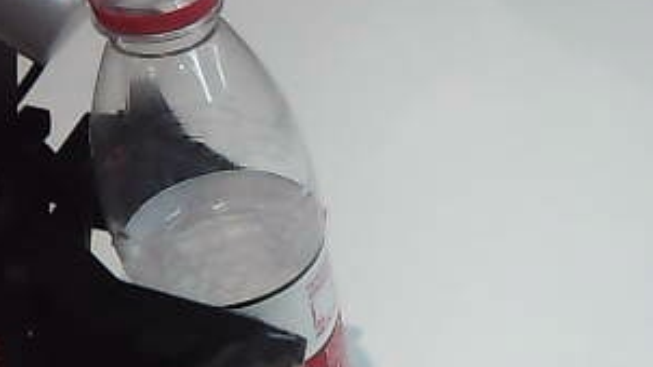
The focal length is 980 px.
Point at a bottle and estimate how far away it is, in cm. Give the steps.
Pixel: (212, 210)
Edge pixels: (119, 256), (312, 181)
Size in the image = √((312 − 119)² + (256 − 181)²) = 207 px
Physical size ≈ 5.6 cm
Depth = focal length × physical size ÷ size in the image = 980 × 5.6 ÷ 207 = 26.5 cm
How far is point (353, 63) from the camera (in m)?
0.614
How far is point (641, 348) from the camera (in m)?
0.443
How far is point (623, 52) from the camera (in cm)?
60.4
